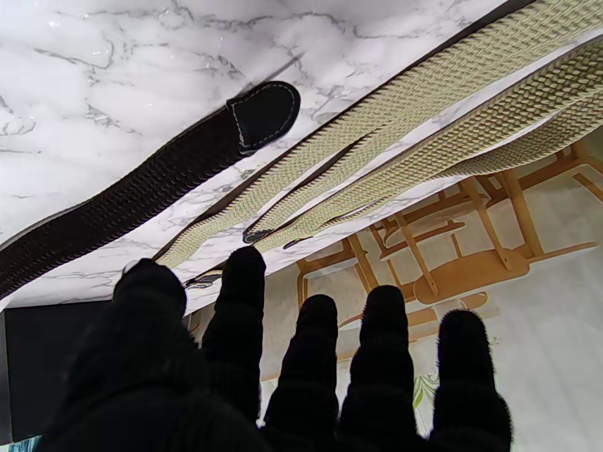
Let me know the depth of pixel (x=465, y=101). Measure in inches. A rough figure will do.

10

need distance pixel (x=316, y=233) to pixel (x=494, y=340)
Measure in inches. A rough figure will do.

14

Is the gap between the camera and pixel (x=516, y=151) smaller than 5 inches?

no

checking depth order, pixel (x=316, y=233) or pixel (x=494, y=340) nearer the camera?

pixel (x=316, y=233)

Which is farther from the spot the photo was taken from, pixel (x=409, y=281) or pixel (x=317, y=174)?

pixel (x=409, y=281)

